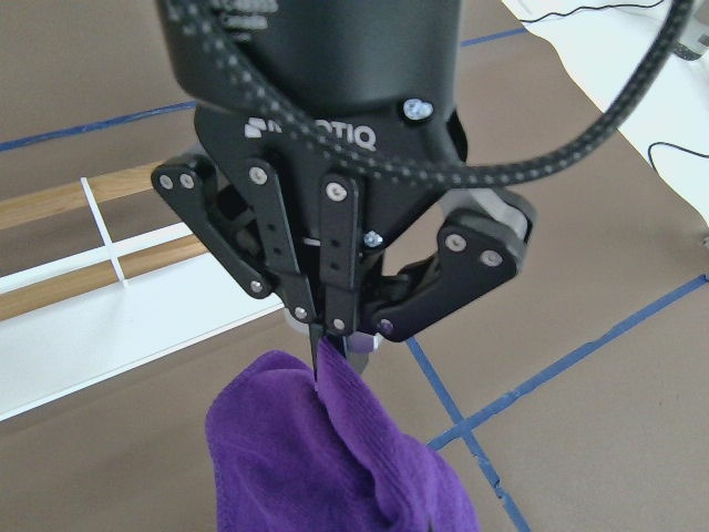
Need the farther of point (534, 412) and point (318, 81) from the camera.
Point (534, 412)

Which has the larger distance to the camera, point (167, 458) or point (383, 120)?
Point (167, 458)

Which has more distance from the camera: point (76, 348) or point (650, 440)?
Point (650, 440)

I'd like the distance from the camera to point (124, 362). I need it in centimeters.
About 39.7 centimeters

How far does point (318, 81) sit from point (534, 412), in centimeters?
About 41.3 centimeters

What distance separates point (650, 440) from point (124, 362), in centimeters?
About 45.3 centimeters

